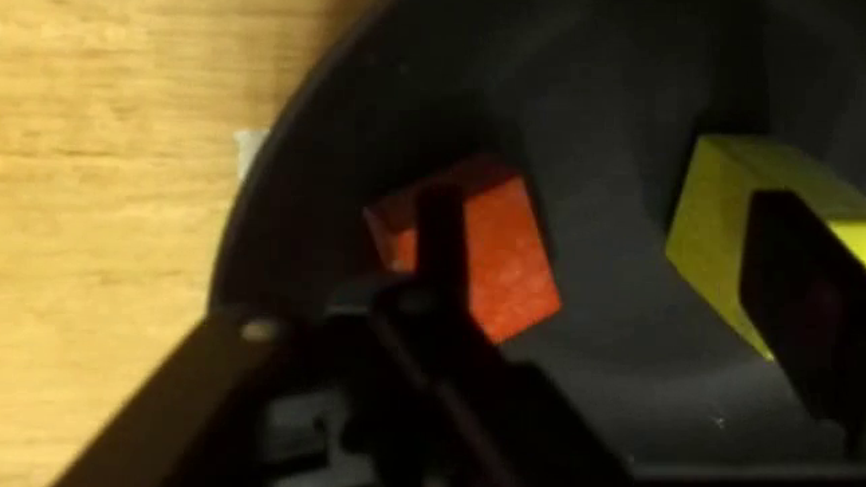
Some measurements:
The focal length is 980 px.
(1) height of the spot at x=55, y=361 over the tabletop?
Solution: 0 millimetres
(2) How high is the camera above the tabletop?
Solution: 184 millimetres
